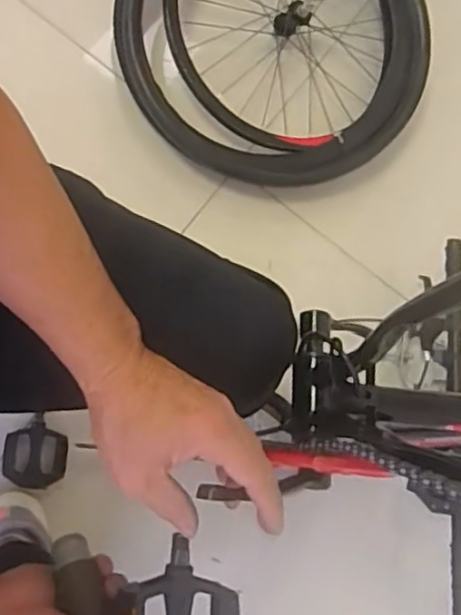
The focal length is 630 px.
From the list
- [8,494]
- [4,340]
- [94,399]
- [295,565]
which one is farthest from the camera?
[295,565]

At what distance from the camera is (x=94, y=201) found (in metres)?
0.516

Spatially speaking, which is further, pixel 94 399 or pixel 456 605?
pixel 456 605

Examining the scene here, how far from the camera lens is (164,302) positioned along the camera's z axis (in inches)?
21.38

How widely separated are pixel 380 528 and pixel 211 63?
2.618ft

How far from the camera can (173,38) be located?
3.334 feet

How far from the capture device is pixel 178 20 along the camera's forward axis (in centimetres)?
102.1

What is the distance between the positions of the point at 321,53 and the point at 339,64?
0.039m

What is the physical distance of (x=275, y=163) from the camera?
42.30 inches

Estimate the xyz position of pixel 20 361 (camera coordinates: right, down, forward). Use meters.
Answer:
(-0.171, 0.042, 0.504)

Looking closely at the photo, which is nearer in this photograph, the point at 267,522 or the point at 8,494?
the point at 267,522

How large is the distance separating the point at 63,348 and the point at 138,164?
0.715 m

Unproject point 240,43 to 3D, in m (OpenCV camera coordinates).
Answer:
(0.015, -0.461, 1.069)

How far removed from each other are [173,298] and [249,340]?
0.240 feet

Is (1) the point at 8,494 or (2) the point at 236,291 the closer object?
(2) the point at 236,291

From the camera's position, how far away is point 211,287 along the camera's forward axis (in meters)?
0.542

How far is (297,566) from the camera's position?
41.04 inches

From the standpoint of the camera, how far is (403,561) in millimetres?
1060

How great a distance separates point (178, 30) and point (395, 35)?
37.2cm

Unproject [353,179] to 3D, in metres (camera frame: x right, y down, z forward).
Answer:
(0.211, -0.229, 1.120)

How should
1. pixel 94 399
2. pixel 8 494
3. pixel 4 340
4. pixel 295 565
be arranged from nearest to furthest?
pixel 94 399, pixel 4 340, pixel 8 494, pixel 295 565

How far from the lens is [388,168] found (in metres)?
1.133

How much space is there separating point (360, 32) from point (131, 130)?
1.519ft
